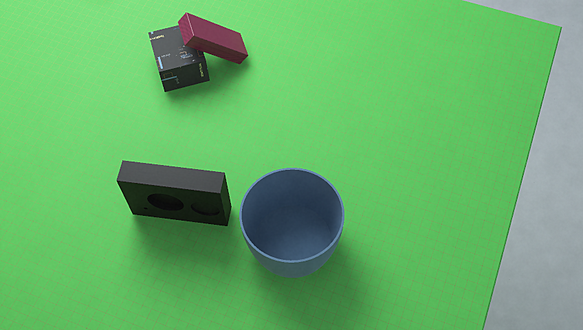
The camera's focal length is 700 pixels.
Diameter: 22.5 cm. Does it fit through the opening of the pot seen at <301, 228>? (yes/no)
No
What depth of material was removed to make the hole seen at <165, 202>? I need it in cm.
Approx. 1.0 cm
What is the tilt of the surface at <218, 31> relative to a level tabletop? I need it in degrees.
Approx. 44 degrees
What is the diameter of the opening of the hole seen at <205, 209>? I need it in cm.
Approx. 3.5 cm
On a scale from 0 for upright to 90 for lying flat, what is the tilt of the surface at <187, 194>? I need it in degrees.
Approx. 0 degrees
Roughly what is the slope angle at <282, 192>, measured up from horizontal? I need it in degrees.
Approx. 80 degrees
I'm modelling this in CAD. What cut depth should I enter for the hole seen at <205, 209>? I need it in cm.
Approx. 0.4 cm
